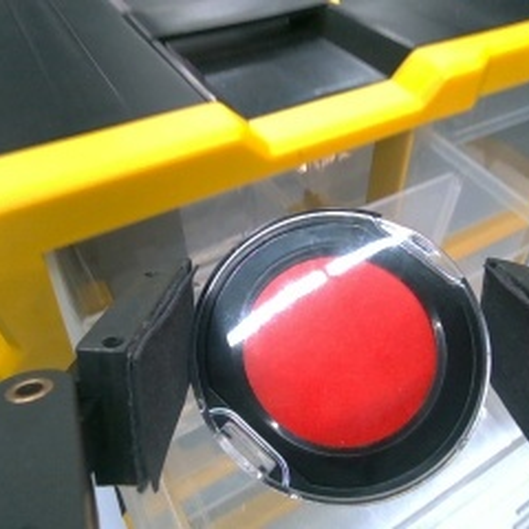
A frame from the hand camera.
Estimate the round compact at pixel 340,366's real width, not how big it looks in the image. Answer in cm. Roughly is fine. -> Just about 5 centimeters.
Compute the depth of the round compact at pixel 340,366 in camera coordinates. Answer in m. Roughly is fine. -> The camera is 0.08 meters from the round compact at pixel 340,366.
